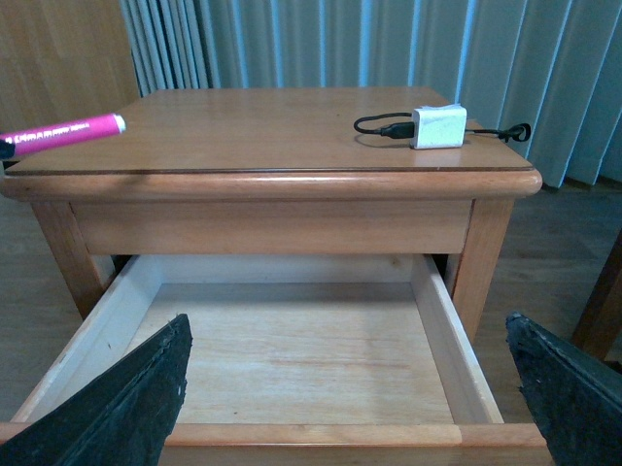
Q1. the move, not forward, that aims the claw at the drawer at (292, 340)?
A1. To center the drawer at (292, 340) on the tool axis, the gripper moves 1 inch left and 10 inches down.

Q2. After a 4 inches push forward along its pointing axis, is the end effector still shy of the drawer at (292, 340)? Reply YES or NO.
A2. YES

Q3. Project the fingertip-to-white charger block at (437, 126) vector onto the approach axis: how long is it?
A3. Depth-wise, along the approach, the white charger block at (437, 126) lies in front of the fingers by 11 inches.

